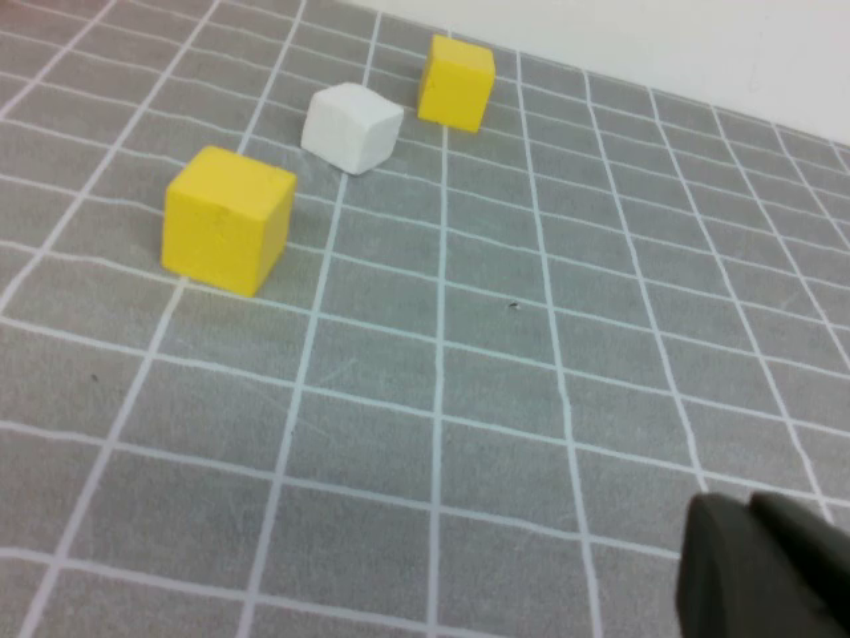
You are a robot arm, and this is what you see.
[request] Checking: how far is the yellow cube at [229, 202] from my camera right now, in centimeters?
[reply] About 27.4 cm.
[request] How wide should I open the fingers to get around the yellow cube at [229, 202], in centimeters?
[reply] About 4.7 cm.
